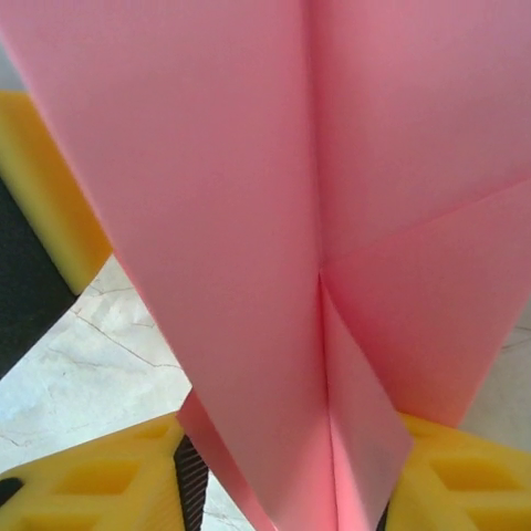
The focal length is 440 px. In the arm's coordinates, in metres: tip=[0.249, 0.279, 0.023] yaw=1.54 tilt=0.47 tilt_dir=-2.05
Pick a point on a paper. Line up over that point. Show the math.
Paper: pixel (331, 187)
Spot straight below the gripper: (282, 431)
Gap right in the picture ≈ 0.006 m
Gap up in the picture ≈ 0.051 m
Picture right, in the arm's axes = (cos(yaw), sin(yaw)) = (cos(1.54), sin(1.54)) = (0.031, 1.000)
Picture up, in the arm's axes = (-sin(yaw), cos(yaw)) = (-1.000, 0.031)
Move = gap right · picture right + gap up · picture up = 0.006 · (0.031, 1.000) + 0.051 · (-1.000, 0.031) = (-0.051, 0.008) m
Target = tip + move = (0.249, 0.279) + (-0.051, 0.008) = (0.198, 0.287) m
Length of the move = √((-0.051)² + 0.008²) = 0.052 m
Lined up to begin with (within 0.02 m)? 0.052 ≥ 0.02, so no
